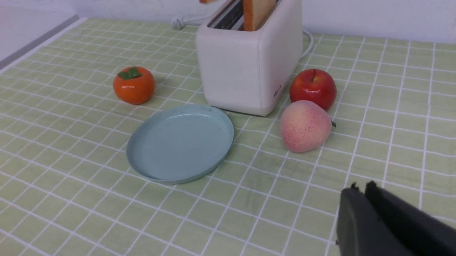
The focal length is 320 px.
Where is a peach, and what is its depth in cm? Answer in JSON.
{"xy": [306, 123], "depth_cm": 48.3}
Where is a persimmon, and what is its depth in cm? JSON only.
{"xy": [133, 84], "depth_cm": 64.8}
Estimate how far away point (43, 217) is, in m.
0.52
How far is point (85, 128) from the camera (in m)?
0.67
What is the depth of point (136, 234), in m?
0.47
